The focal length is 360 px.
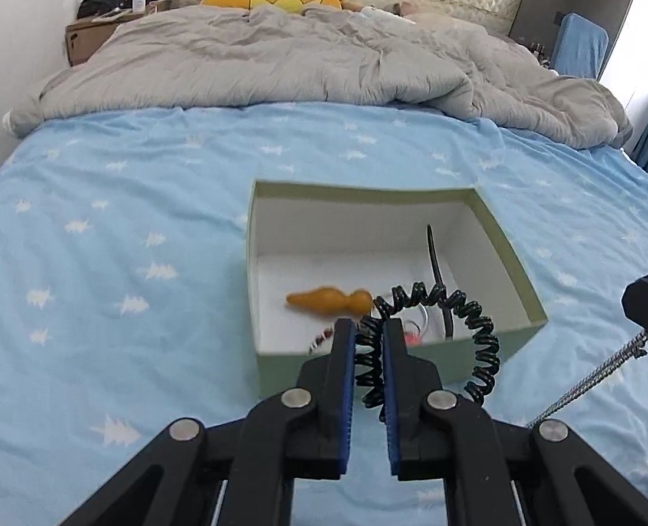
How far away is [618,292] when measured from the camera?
432 mm

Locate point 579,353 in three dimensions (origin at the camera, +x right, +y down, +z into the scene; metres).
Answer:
(0.310, 0.120, 0.358)

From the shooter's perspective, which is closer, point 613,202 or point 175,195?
point 175,195

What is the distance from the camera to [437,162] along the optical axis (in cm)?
58.8

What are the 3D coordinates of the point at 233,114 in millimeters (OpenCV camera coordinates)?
(-171, -268, 613)

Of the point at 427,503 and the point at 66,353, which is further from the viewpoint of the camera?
the point at 66,353

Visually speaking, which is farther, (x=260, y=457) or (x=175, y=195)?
(x=175, y=195)

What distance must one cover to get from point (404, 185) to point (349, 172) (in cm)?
8.6

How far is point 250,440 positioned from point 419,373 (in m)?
0.047

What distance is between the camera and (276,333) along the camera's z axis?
0.350 m

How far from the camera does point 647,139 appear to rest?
1.572m

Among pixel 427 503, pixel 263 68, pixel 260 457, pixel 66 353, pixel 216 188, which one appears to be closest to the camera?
pixel 260 457

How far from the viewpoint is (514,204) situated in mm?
539

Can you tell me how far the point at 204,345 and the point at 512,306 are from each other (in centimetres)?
29.6

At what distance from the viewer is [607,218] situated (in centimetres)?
56.6

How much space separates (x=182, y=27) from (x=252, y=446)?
111.9 centimetres

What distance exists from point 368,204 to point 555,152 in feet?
2.029

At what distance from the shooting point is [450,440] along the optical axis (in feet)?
0.224

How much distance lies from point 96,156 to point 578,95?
46.29 inches

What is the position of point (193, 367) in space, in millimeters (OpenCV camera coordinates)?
(-123, 98, 312)

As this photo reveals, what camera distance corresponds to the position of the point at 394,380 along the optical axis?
0.087m

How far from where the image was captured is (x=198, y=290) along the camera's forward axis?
1.210 feet

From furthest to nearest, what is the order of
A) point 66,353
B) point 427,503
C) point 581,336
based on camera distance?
1. point 581,336
2. point 66,353
3. point 427,503
